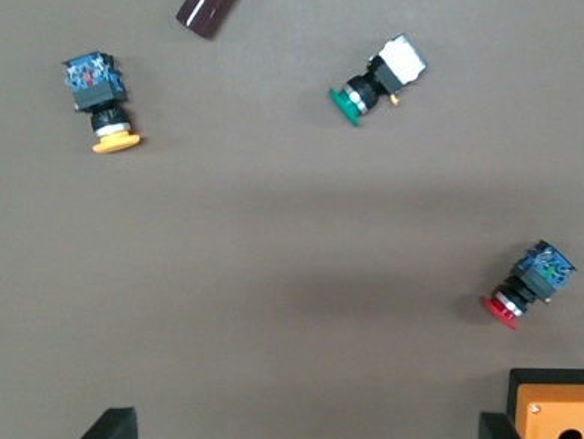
<question>Depth estimate for the yellow button near column 104, row 105, please.
1. 39.3 inches
2. 19.6 inches
3. 9.7 inches</question>
<answer>2. 19.6 inches</answer>
<question>The point at column 304, row 289 — depth?
1. 15.1 inches
2. 21.2 inches
3. 10.8 inches</question>
<answer>2. 21.2 inches</answer>
<question>What depth would a depth sensor at the camera report for the point at column 475, row 391?
1. 36.5 inches
2. 21.3 inches
3. 62.6 inches
4. 107.4 inches</question>
<answer>2. 21.3 inches</answer>
<question>Find the depth of the point at column 184, row 213.
1. 21.1 inches
2. 11.5 inches</question>
<answer>1. 21.1 inches</answer>
